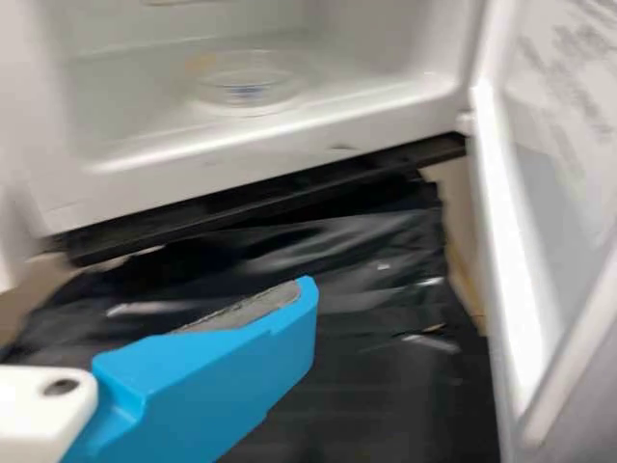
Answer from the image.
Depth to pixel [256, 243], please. About 32.3 cm
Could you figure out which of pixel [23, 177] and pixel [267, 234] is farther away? Pixel [267, 234]
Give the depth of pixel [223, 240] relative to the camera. About 32.6 cm
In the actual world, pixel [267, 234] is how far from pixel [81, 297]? About 13.6 cm
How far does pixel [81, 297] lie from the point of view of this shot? About 30.5 cm
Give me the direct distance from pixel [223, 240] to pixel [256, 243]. About 2.6 cm
